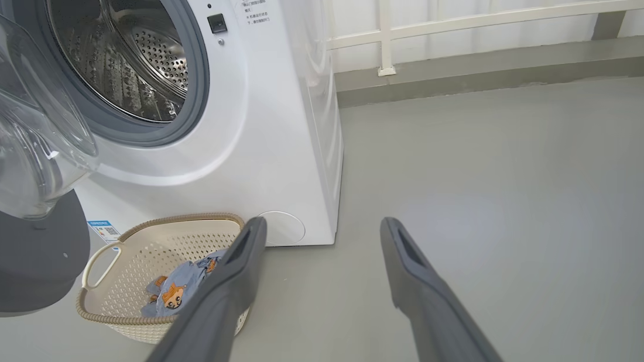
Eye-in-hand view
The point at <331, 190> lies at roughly 60 centimetres from the camera.
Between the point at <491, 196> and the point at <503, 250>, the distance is 16 centimetres.
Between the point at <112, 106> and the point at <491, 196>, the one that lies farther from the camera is the point at <491, 196>.
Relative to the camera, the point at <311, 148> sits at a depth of 46 centimetres.
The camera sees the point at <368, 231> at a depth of 65 centimetres.
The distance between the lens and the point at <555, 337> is 42 centimetres.
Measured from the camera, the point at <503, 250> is 55 centimetres away.
